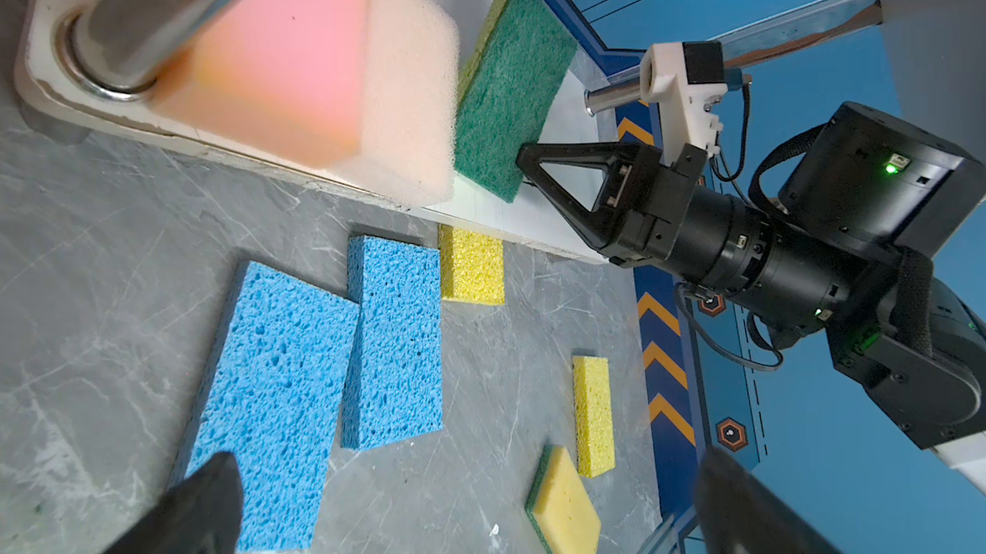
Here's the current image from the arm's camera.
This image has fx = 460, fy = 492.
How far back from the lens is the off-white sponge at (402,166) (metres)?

Around 0.228 metres.

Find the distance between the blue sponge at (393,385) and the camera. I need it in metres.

Around 0.299 metres.

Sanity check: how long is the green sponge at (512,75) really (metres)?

Around 0.117 metres.

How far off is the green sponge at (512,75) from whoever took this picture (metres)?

Around 0.297 metres.

